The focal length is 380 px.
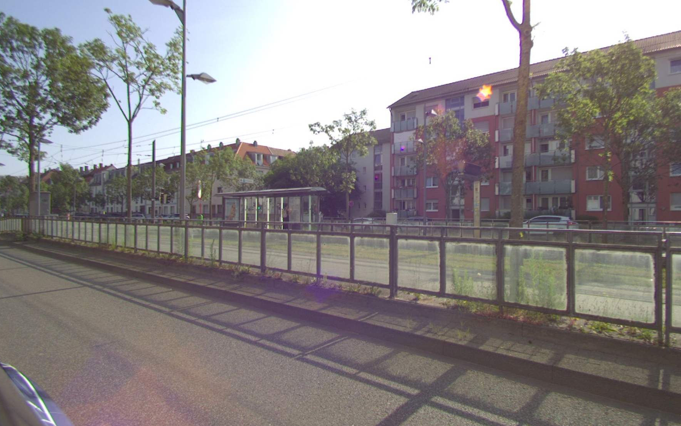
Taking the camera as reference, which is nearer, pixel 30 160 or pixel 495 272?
pixel 495 272

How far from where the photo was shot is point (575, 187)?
34.0 metres

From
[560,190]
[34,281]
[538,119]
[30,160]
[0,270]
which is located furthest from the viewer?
[538,119]

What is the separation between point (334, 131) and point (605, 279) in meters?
15.5

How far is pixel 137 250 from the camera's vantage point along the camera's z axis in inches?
418

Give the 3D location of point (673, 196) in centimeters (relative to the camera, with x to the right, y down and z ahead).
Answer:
(2620, -130, 3003)

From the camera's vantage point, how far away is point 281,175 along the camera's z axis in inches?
2097

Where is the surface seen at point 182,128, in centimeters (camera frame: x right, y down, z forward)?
(-383, -201, 936)

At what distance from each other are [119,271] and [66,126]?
15.0 meters

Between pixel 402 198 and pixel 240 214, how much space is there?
22.5m

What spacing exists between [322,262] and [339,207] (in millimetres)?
44978

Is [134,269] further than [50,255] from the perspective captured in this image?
No

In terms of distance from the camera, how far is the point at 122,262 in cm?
1022

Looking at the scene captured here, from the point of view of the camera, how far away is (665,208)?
3012 centimetres

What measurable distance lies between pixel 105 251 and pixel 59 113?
40.7ft

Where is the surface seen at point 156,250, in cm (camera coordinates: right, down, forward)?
(-493, 97, 1039)

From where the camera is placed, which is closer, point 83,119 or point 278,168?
point 83,119

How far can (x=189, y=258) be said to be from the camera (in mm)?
8748

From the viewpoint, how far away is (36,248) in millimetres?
15414

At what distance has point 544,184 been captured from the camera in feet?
117

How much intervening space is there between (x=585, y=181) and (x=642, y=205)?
447 centimetres

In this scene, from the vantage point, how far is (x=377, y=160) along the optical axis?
56.8 metres

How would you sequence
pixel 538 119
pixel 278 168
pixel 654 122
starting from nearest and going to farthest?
pixel 654 122, pixel 538 119, pixel 278 168
